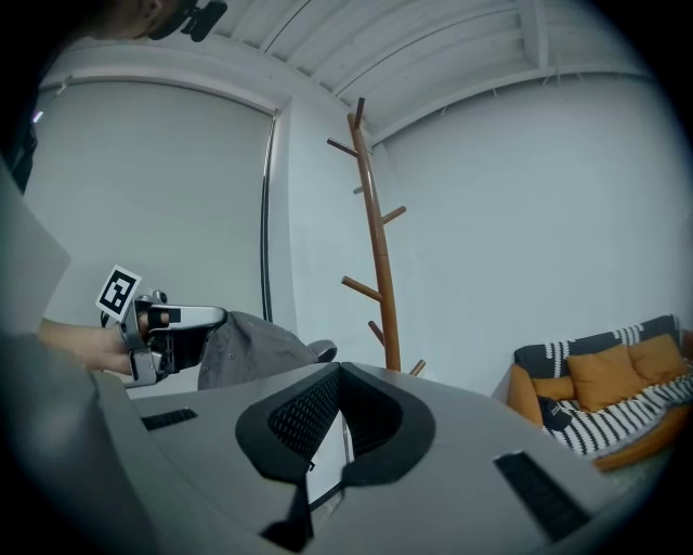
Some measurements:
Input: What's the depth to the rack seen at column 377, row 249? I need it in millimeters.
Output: 337mm
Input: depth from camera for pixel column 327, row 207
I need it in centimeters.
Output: 79.9cm
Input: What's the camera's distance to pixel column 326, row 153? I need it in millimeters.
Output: 863mm
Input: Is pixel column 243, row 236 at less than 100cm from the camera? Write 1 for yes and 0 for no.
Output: 1
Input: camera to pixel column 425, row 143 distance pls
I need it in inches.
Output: 43.4in
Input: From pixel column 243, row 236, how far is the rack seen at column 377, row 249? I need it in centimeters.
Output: 67.4cm
